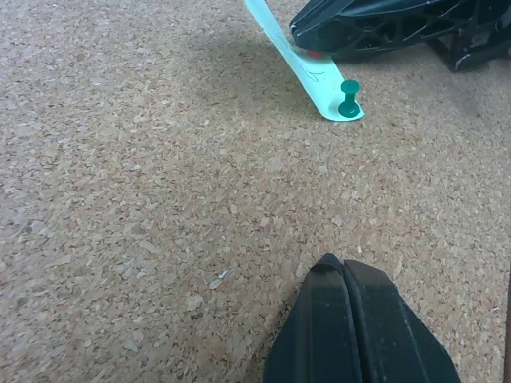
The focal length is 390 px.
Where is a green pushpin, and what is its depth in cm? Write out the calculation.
Pixel: (348, 95)
Opposite edges: (349, 80), (349, 117)
Size in pixels = 117 - 80 = 37 px
Actual size ~ 1.3 cm
Depth = focal length * actual size / size in pixels = 390 * 1.3 / 37 = 13.7 cm
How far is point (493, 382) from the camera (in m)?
0.097
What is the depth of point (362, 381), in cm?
6.0
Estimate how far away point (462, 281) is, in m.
0.113
